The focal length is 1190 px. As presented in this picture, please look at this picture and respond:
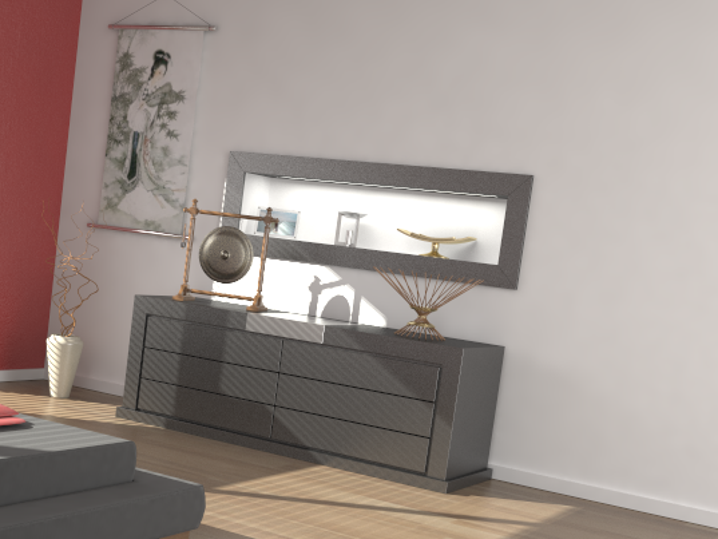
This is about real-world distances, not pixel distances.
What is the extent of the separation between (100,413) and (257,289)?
3.25ft

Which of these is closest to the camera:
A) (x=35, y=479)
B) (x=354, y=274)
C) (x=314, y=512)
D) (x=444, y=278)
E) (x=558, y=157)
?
(x=35, y=479)

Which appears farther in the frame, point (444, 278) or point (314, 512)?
point (444, 278)

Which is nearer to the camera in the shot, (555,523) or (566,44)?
(555,523)

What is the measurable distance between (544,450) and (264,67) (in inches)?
92.5

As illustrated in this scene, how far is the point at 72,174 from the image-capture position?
21.6 feet

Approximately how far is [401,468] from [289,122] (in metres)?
1.91

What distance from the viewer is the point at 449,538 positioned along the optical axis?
13.6ft

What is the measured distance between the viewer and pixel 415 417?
16.4ft

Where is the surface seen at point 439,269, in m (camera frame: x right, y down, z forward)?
(0.37, 0.00, 5.57)

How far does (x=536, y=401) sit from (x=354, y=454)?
34.0 inches

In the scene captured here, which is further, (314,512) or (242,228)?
(242,228)

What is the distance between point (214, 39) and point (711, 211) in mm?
2636

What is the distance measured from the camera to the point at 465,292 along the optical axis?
18.1 ft

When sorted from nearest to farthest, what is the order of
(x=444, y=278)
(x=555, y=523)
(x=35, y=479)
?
1. (x=35, y=479)
2. (x=555, y=523)
3. (x=444, y=278)

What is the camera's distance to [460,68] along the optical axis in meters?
5.59

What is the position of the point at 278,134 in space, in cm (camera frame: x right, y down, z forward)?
(-41, -67, 600)

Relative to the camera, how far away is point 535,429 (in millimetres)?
5357

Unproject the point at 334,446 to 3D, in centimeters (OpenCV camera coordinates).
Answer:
(-10, 77, 516)

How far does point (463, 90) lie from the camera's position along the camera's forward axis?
5.58m

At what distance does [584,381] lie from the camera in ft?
17.3

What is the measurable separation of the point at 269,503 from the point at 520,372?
62.4 inches

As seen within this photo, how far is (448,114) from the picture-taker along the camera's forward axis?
221 inches
